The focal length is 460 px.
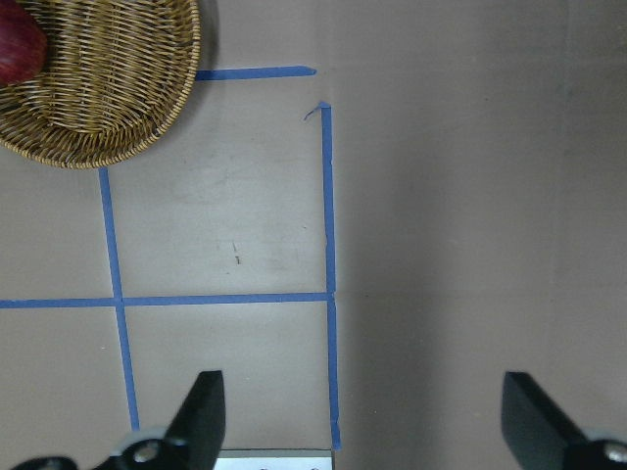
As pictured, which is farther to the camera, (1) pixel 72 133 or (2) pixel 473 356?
(2) pixel 473 356

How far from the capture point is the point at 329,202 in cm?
47.9

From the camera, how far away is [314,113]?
460 millimetres

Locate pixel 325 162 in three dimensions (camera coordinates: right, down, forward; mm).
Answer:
(3, -75, 471)

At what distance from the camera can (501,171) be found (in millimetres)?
468

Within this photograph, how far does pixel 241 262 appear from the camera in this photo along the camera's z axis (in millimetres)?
496

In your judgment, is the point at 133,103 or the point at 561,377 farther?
the point at 561,377

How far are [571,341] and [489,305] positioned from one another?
10.4cm

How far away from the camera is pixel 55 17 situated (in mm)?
440

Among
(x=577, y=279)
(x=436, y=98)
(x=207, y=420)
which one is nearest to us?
(x=207, y=420)

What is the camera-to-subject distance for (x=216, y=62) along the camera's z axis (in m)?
0.45

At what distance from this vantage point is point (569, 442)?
0.10 m

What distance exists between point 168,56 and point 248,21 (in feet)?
0.28

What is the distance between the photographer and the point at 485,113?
1.495 ft

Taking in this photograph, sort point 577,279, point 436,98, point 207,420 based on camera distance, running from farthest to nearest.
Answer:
point 577,279 → point 436,98 → point 207,420

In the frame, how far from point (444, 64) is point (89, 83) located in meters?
0.35

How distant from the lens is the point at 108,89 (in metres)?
0.46

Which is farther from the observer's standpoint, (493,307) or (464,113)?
(493,307)

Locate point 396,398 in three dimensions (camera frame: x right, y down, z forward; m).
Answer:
(0.085, 0.188, 0.527)

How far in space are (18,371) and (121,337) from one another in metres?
0.14

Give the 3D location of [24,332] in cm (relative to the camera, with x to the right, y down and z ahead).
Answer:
(-34.1, 11.2, 52.2)

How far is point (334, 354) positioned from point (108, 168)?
31.6 cm

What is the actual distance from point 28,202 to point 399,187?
394 millimetres
